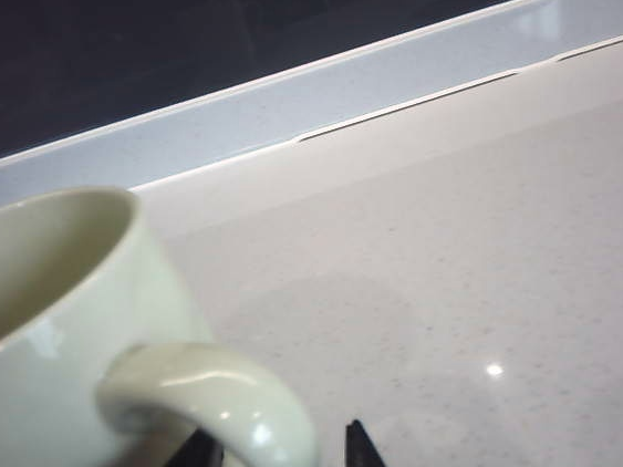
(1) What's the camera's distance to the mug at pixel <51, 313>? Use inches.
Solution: 3.6 in
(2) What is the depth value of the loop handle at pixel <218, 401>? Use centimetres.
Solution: 8.4 cm
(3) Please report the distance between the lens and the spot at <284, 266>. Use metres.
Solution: 0.261 m
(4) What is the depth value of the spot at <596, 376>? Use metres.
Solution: 0.150 m
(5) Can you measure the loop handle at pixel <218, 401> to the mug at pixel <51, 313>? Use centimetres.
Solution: 3.4 cm
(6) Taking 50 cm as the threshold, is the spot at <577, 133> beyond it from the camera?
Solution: no
